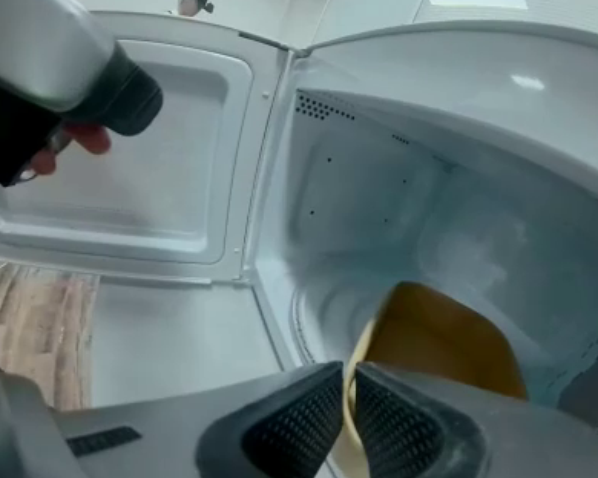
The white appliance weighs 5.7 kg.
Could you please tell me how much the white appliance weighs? The white appliance weighs 5.7 kg.
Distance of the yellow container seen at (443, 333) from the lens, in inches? 6.3 inches
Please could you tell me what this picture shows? A gripper with black textured jaws holds a brownish-yellow object inside an open white appliance, while a hand with another device is at the upper left.
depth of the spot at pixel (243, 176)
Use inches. 8.2 inches
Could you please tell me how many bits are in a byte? Eight bits
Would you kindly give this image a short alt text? Gripper holding an object at an open appliance
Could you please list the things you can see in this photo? I can see a white appliance with its door open, a brownish-yellow object held in gripper jaws, a hand with a grey and black device, and a patch of wood-look floor.
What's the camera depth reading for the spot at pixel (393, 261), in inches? 12.6 inches
